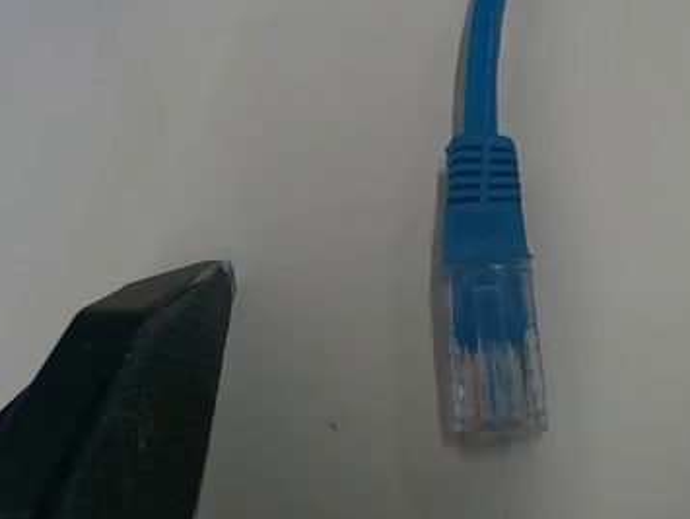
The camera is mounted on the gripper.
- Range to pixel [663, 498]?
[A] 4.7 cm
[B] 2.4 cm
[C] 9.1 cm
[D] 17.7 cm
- C
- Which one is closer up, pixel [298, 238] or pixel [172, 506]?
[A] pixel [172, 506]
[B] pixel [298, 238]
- A
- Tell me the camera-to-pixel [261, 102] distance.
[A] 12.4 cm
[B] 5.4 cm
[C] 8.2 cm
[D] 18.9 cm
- A
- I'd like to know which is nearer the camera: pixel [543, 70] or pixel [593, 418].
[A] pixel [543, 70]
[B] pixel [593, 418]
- B
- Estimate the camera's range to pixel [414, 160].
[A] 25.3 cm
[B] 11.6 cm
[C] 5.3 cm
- B
